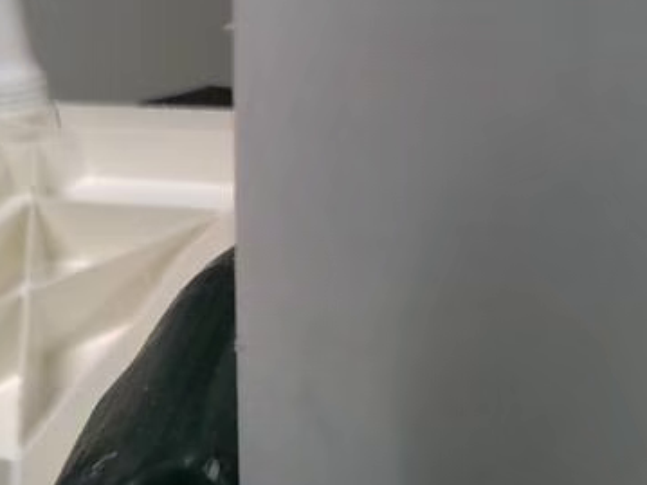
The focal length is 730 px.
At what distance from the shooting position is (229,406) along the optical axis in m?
0.063

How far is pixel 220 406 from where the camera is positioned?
0.063 m

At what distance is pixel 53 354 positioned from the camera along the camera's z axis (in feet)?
0.995

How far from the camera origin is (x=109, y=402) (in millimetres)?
66

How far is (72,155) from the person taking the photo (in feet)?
1.519

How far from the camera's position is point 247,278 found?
5.9cm
